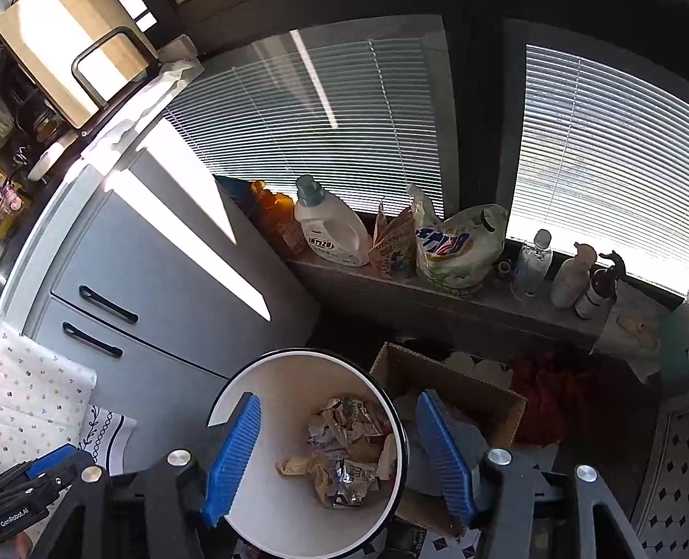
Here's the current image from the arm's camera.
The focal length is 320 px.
Need depth of the open cardboard box at x=462, y=404 from the camera.
a: 22.7 cm b: 38.0 cm c: 63.5 cm
c

Need depth of the detergent bottle at x=332, y=232 from the camera.
a: 68.6 cm b: 119.1 cm c: 207.0 cm
a

Need depth of the bin at x=286, y=523 from the camera.
a: 19.2 cm b: 32.0 cm
b

Need depth of the crumpled brown paper at x=309, y=468 from the camera.
a: 24.2 cm b: 46.2 cm
b

Need depth of the refill bag at x=457, y=248 from the camera.
a: 108.1 cm b: 54.4 cm
b

